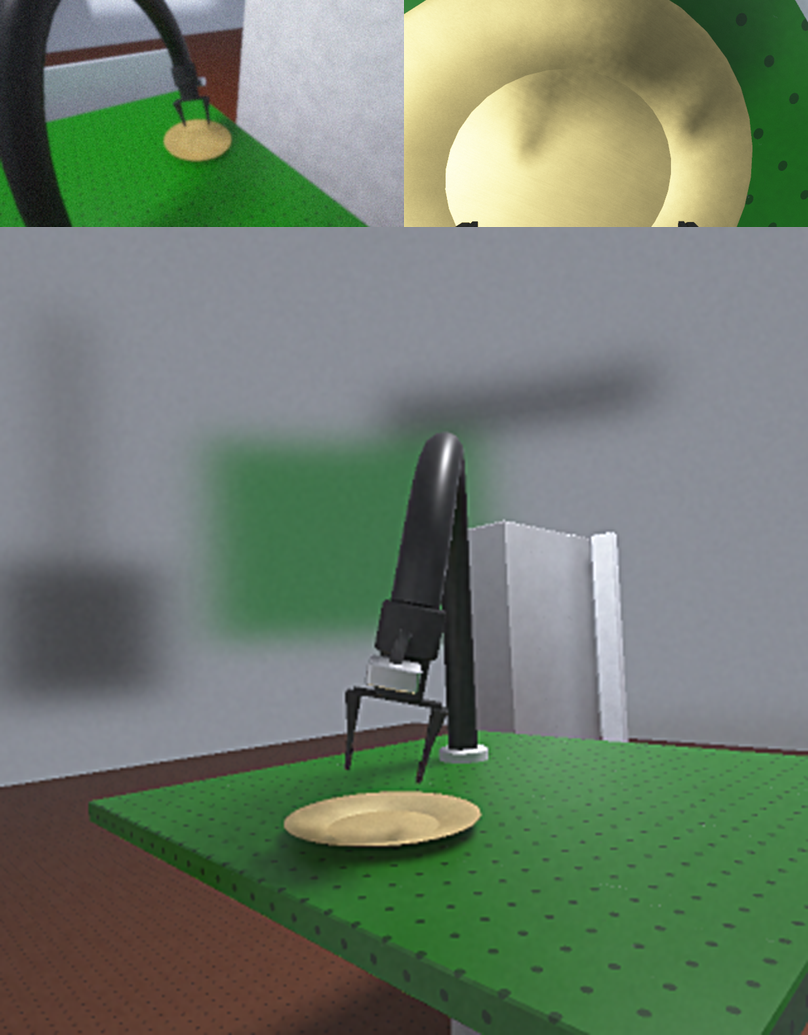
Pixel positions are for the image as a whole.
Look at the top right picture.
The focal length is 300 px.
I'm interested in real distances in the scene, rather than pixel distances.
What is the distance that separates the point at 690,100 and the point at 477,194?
127 mm

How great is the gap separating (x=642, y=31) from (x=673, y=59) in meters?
0.023

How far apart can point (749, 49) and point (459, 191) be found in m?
0.185

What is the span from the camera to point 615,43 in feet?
0.508

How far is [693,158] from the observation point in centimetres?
18.1

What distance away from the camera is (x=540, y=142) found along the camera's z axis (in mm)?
163

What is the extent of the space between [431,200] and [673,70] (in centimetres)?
14.3

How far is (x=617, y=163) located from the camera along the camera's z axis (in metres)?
0.176

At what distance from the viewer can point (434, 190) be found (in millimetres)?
153

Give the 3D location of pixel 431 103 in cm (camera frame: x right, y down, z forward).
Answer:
(-8.1, -0.5, 14.1)

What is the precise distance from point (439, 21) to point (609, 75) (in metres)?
0.083

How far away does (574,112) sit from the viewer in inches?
6.43

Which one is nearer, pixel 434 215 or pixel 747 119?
pixel 434 215

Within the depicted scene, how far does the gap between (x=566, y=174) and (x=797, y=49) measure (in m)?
0.165

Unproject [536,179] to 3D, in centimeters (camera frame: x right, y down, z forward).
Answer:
(-3.8, 3.6, 16.6)

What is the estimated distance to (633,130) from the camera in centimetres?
17.4

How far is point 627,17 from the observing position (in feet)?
0.493

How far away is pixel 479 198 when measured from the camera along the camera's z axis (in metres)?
0.161

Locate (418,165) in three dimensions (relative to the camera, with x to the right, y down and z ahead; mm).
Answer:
(-91, 25, 147)
